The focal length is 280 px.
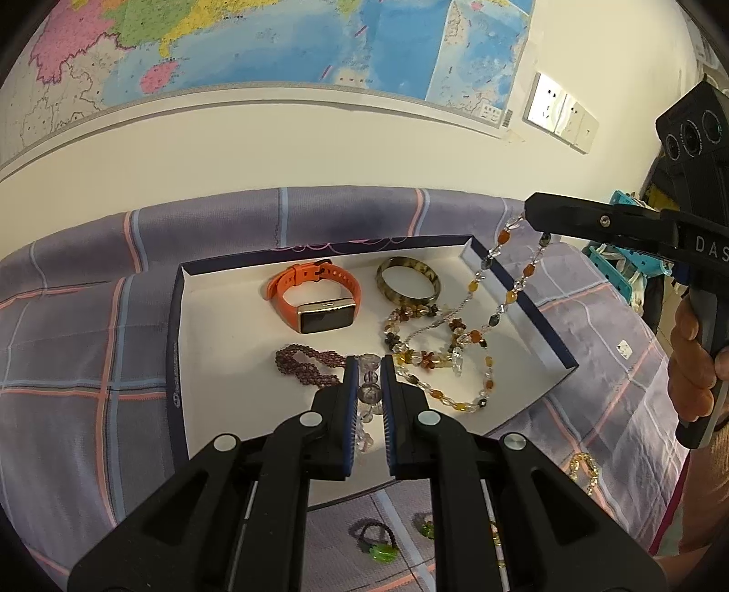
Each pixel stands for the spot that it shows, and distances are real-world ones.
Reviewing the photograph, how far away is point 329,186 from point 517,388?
0.908ft

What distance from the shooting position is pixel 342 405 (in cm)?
8.8

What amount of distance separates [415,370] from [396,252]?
0.395 ft

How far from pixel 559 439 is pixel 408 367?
0.491ft

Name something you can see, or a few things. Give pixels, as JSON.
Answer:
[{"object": "mottled bangle", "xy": [407, 284]}, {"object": "orange smart band", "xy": [318, 300]}, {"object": "gold-coloured chain", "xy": [582, 469]}, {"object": "green stone", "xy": [386, 554]}, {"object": "amber bead necklace", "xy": [494, 320]}, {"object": "map", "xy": [273, 41]}]

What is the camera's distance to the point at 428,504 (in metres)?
0.13

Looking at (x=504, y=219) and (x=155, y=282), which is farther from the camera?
(x=504, y=219)

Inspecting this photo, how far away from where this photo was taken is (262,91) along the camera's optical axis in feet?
0.64

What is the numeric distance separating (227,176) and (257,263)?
10.9cm

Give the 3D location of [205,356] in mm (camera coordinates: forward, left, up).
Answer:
(168, 112, -43)

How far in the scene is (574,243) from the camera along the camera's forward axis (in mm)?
659

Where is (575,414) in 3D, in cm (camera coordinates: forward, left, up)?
(18.7, -19.2, -11.1)

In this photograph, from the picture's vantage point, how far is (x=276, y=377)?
0.564 ft

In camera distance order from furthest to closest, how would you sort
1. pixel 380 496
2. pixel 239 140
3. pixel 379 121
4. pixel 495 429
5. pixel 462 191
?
pixel 462 191, pixel 379 121, pixel 239 140, pixel 495 429, pixel 380 496

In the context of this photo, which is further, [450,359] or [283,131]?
[283,131]

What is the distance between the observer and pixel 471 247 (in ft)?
0.98

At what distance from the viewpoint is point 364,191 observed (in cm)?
30.2

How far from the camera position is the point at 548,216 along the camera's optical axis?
107 mm
